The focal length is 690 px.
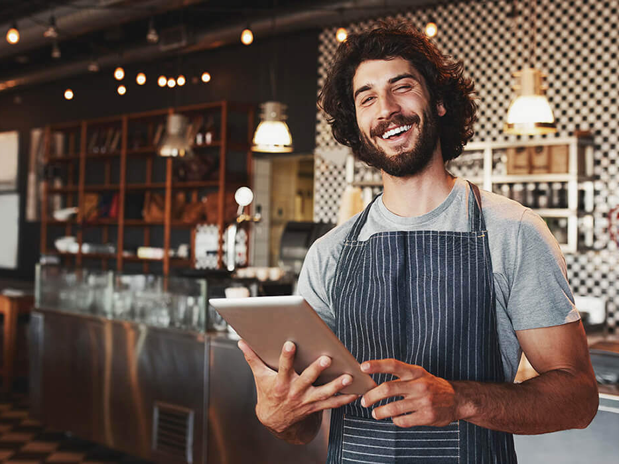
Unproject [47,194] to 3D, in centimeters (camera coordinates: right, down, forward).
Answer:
(-338, -48, 910)

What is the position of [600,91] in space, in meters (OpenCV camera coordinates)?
(2.12, -1.02, 4.94)

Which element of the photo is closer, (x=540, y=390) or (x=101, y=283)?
(x=540, y=390)

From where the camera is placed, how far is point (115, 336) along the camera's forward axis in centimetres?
450

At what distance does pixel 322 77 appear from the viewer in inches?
267

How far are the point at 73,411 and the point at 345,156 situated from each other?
2.72 m

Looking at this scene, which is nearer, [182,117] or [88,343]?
[88,343]

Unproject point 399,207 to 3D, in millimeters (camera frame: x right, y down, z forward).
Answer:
(210, -58, 1612)

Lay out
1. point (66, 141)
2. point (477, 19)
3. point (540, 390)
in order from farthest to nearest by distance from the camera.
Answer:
point (66, 141) > point (477, 19) > point (540, 390)

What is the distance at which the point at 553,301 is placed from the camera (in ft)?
4.50

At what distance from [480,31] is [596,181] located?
1636 mm

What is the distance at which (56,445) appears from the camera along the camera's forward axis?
16.4 ft

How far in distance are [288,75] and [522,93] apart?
3812mm

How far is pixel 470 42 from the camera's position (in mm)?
5731

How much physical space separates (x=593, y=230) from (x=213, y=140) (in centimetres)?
385

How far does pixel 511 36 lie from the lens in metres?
5.48

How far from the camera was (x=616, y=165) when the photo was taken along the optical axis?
485cm

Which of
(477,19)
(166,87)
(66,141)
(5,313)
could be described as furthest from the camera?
(66,141)

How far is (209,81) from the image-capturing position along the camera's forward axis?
25.6 ft

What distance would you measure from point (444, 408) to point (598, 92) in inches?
174

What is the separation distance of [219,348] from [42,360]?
2002 mm

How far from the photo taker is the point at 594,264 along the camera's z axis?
4.95 m
